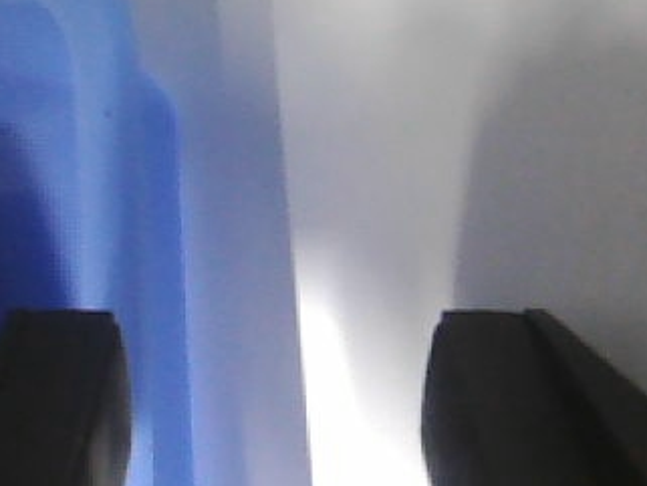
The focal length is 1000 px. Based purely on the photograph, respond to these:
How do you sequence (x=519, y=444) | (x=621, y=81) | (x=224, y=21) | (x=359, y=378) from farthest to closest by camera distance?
(x=224, y=21) → (x=359, y=378) → (x=621, y=81) → (x=519, y=444)

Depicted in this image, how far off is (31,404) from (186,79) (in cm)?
11.1

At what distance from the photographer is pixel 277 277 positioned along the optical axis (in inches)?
6.94

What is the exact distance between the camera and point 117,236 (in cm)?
17.0

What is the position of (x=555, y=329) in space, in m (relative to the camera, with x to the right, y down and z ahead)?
(0.024, 0.009, 0.109)

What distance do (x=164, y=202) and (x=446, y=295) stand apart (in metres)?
0.050

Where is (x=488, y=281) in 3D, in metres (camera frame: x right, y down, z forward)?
(0.024, 0.006, 0.152)

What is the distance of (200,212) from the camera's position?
186 millimetres

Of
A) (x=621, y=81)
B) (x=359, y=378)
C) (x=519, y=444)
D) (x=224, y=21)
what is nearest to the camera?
(x=519, y=444)

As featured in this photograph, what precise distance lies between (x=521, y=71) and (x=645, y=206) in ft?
0.094

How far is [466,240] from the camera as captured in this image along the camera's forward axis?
0.155 metres

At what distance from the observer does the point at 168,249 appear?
0.168 meters

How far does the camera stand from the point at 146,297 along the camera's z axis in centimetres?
16.3

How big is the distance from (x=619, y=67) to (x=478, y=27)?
0.025 m

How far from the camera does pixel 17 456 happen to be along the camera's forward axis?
3.36 inches

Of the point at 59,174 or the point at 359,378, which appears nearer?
the point at 359,378

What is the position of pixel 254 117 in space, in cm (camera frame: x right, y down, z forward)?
(-1.3, -2.3, 18.2)

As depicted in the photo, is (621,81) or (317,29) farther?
(317,29)

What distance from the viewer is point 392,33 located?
0.167 metres

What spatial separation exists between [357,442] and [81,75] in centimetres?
7.5

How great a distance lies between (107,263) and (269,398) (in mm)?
36

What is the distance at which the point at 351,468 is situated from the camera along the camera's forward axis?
0.536ft

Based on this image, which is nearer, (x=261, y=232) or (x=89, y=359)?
(x=89, y=359)
